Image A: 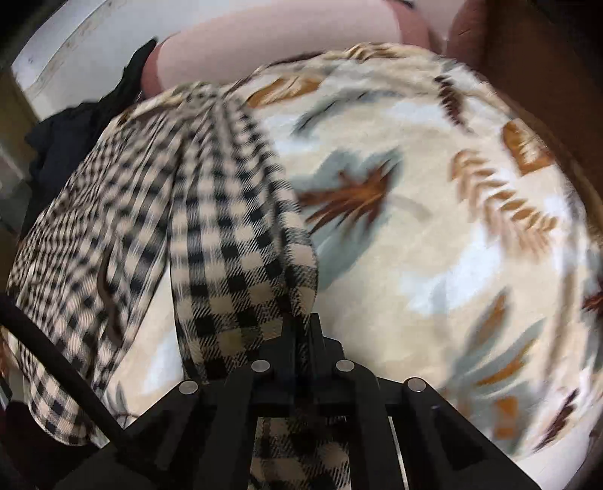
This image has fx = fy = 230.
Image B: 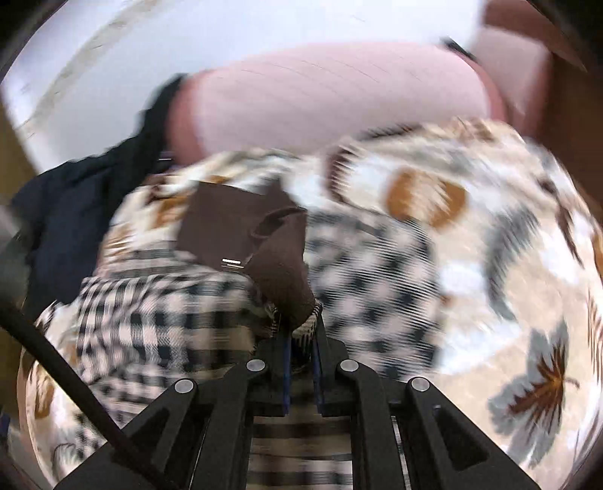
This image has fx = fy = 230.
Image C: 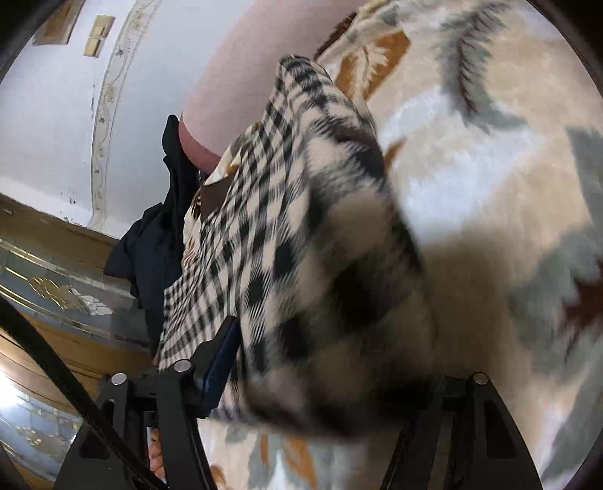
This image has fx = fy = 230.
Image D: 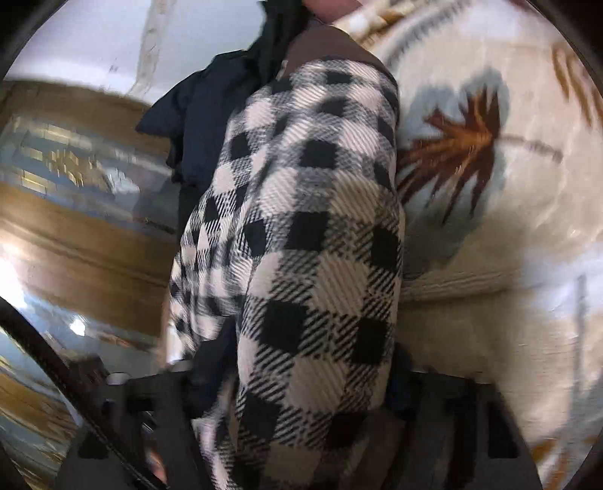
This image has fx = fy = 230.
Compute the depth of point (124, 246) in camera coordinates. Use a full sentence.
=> From where the picture was taken, point (124, 246) is about 0.802 meters away.
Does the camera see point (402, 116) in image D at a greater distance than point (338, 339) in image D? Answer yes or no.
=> yes
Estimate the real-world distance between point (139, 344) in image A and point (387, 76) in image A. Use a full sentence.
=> The distance of point (139, 344) in image A from point (387, 76) in image A is about 0.482 meters.
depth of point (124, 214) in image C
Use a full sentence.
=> The image puts point (124, 214) in image C at a depth of 1.051 meters.
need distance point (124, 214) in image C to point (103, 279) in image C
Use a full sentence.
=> The straight-line distance between point (124, 214) in image C and point (103, 279) in image C is 0.399 meters.
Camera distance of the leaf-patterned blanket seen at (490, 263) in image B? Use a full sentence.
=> The camera is separated from the leaf-patterned blanket seen at (490, 263) in image B by 0.207 meters.
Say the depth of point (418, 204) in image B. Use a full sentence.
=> Along the camera's viewing axis, point (418, 204) in image B is 0.285 meters out.
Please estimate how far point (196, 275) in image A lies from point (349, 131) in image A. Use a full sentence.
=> Point (349, 131) in image A lies at a distance from point (196, 275) in image A of about 0.215 meters.
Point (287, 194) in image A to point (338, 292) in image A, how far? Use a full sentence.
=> In the real scene, point (287, 194) in image A and point (338, 292) in image A are separated by 0.080 meters, point to point.
